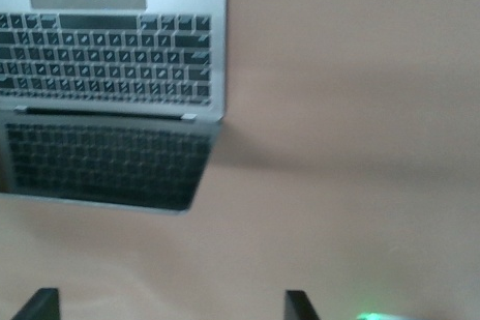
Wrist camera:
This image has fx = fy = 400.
Gripper needs to face the laptop at x=97, y=13. What's the shift across and up/down, in cm? Number only. Positive means right and down.

-10.2, -18.2

Is the keyboard at x=133, y=59 positioned to the left or right of the gripper in this frame?

left

The laptop at x=97, y=13 is how far from the camera, in cm? Number only.

44.0

